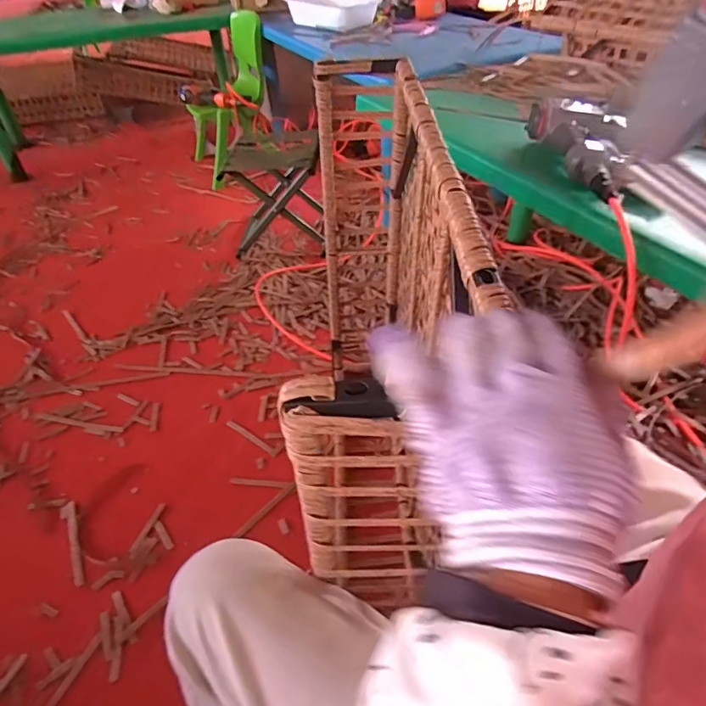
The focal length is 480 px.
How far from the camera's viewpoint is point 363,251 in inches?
36.13

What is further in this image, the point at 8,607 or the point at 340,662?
the point at 8,607

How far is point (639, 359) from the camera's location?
1156mm

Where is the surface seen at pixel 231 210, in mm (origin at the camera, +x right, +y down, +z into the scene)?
(-453, -529, 1804)

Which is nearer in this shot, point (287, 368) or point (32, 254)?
point (287, 368)

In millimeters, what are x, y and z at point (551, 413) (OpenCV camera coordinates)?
(81, 25, 197)

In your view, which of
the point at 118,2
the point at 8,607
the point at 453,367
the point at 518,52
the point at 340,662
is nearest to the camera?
the point at 453,367

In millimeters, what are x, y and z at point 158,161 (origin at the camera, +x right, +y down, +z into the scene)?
(-821, -807, 2044)

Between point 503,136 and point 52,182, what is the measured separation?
6.510ft

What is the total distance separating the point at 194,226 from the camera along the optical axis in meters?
1.745

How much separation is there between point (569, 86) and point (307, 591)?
45.54 inches

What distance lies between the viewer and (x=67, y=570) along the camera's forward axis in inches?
32.25

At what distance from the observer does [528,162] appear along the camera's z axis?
802mm

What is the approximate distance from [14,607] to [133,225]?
1.257m

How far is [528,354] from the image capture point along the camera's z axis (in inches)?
8.45

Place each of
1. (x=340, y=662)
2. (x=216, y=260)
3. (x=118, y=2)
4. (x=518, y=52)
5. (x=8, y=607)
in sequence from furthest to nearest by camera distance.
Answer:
1. (x=118, y=2)
2. (x=216, y=260)
3. (x=518, y=52)
4. (x=8, y=607)
5. (x=340, y=662)

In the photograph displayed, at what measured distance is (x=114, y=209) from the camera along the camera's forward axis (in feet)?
5.519

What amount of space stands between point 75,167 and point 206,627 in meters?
2.365

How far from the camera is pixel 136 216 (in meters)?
1.718

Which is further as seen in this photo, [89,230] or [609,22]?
[89,230]

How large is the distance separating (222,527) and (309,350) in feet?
1.452

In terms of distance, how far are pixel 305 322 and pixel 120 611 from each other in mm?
745

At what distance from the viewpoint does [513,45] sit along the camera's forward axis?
50.88 inches
